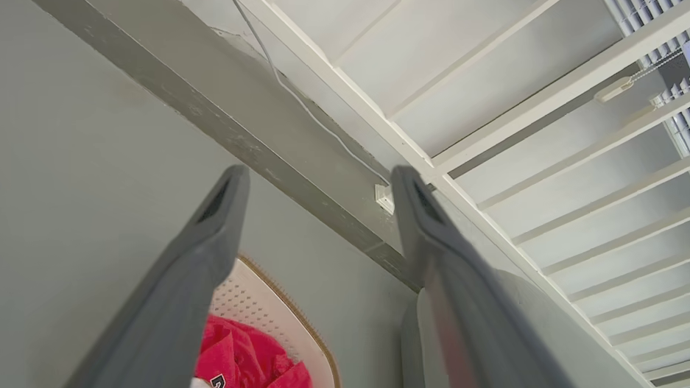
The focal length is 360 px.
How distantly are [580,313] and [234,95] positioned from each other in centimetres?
134.3

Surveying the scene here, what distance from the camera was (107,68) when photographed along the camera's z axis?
0.616 meters

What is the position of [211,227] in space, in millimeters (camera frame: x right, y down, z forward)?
(-32, 8, 86)

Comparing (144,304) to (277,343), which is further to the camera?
(277,343)

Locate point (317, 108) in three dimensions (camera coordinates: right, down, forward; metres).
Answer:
(-0.081, -0.252, 1.048)

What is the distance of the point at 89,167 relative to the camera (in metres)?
0.510

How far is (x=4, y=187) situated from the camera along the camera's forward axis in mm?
411

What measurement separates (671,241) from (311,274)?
1128mm

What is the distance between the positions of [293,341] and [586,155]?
81.4 cm

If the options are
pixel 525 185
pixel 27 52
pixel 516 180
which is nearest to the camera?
pixel 27 52

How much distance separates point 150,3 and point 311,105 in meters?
0.482

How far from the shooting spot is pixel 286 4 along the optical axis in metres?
0.902

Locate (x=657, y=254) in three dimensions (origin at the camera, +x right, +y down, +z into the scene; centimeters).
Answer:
(96.3, 18.5, 121.0)

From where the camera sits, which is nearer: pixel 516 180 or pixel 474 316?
pixel 474 316

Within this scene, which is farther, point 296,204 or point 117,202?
point 296,204

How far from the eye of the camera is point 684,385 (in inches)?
63.03

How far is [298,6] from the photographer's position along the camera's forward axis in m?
0.907

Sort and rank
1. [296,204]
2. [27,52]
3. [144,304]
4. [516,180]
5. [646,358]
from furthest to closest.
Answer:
1. [646,358]
2. [516,180]
3. [296,204]
4. [27,52]
5. [144,304]

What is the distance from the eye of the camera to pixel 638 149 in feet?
3.350

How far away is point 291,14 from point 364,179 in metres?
0.492

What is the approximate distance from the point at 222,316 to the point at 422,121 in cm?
83.2

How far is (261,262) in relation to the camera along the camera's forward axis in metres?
0.687

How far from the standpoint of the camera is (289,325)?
527mm
